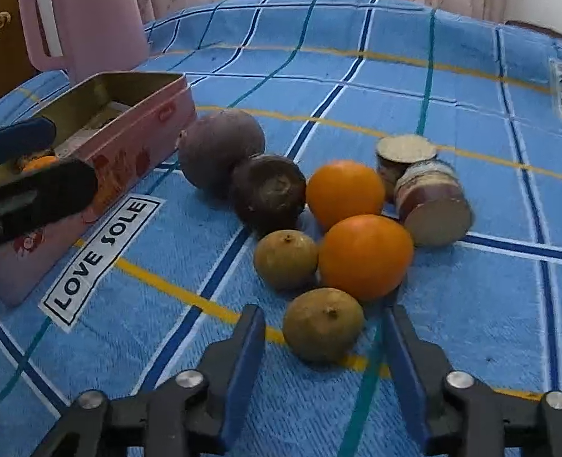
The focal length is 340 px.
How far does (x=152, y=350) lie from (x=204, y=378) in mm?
63

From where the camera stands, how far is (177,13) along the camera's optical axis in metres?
0.470

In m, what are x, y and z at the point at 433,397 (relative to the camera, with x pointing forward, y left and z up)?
(0.068, -0.035, -0.040)

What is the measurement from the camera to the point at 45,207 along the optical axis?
3.37 inches

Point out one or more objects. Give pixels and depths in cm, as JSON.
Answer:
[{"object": "greenish-brown fruit", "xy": [324, 323], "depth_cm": 11.0}]

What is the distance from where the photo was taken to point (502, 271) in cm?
13.4

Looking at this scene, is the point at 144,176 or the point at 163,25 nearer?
the point at 144,176

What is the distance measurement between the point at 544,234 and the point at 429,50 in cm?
25.6

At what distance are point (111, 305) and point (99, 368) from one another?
33 millimetres

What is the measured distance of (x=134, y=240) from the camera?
0.582 ft

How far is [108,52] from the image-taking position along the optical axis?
1.331ft

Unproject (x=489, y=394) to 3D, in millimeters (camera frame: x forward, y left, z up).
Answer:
(63, -48, -40)

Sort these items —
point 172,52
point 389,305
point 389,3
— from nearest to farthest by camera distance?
point 389,305 < point 389,3 < point 172,52

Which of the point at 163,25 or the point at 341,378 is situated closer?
the point at 341,378

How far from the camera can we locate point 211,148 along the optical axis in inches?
6.64

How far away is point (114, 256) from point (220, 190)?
0.069 meters

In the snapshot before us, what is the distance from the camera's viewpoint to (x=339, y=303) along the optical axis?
113mm

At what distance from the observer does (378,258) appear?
0.404 ft
